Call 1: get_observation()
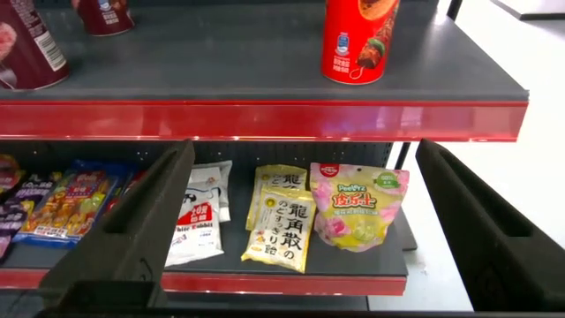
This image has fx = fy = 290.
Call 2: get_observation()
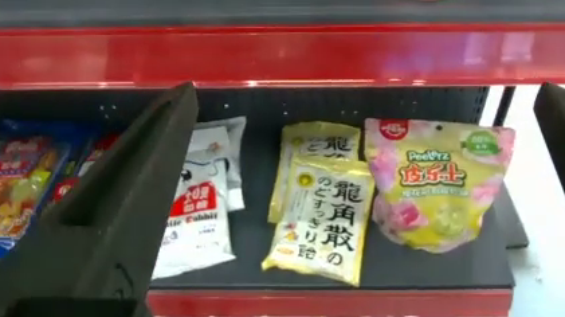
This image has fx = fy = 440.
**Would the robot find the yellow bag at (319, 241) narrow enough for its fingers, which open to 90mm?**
nope

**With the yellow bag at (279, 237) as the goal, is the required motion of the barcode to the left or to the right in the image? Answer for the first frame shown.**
right

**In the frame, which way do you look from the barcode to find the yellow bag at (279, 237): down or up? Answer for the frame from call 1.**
down

